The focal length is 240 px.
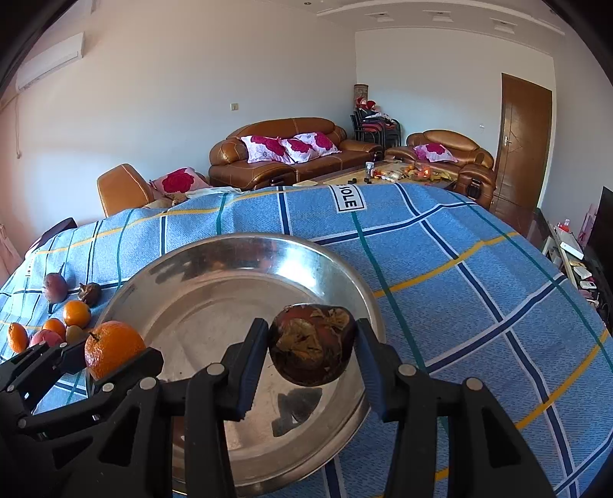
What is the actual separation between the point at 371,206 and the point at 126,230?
33.0 centimetres

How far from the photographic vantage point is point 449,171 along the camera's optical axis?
225.8 cm

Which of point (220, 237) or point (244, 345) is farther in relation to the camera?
point (220, 237)

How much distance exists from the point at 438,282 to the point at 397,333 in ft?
0.207

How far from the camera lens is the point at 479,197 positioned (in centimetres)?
222.3

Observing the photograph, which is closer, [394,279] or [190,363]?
[190,363]

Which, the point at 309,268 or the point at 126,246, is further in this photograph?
the point at 126,246

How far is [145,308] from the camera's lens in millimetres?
189

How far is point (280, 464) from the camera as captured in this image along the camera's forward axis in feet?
0.283

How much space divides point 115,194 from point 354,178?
153.3 centimetres

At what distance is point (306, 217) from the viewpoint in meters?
0.261

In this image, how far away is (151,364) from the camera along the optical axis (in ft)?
0.348

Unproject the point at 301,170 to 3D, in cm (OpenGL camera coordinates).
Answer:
(-7.4, 88.9, -211.8)

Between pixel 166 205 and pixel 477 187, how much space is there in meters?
3.029

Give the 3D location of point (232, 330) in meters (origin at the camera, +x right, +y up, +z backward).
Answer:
(-0.065, -0.057, -0.189)

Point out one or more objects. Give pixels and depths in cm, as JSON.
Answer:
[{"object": "blue checked cloth", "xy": [460, 276], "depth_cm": 18.3}]

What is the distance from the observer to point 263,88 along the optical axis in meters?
2.323

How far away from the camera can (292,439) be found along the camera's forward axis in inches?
4.52
